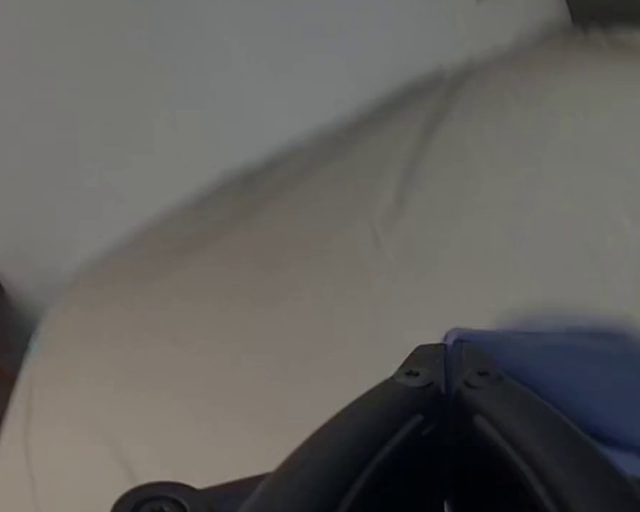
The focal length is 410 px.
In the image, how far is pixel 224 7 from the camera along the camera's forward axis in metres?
0.980

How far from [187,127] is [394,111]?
23.57 inches

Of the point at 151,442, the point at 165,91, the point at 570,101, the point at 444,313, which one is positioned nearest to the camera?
the point at 444,313

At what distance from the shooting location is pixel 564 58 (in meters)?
0.833

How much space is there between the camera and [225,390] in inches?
21.37

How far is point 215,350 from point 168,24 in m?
0.869

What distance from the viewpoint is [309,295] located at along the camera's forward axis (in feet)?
1.994

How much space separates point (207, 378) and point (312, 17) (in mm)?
942

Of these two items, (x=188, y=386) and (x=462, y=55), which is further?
(x=462, y=55)

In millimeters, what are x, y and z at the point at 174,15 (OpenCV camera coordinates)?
(-440, -611, 973)

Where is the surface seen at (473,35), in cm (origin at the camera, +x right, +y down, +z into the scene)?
(45.8, -69.0, 109.1)

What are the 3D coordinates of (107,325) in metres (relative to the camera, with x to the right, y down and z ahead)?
(-0.478, 0.168, 0.864)

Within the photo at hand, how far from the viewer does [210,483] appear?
17.19 inches

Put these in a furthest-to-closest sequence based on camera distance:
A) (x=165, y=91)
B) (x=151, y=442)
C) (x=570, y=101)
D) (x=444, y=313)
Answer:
(x=165, y=91)
(x=570, y=101)
(x=151, y=442)
(x=444, y=313)

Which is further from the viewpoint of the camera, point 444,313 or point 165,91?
point 165,91

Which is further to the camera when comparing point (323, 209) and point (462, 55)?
point (462, 55)

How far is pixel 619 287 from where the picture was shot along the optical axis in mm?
346

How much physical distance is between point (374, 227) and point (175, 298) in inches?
16.62

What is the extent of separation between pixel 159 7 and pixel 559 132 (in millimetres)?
1050

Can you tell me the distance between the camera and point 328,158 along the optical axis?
98.2 cm

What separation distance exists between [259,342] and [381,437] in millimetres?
520

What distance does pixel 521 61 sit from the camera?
93.7cm

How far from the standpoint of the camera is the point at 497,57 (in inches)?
41.21
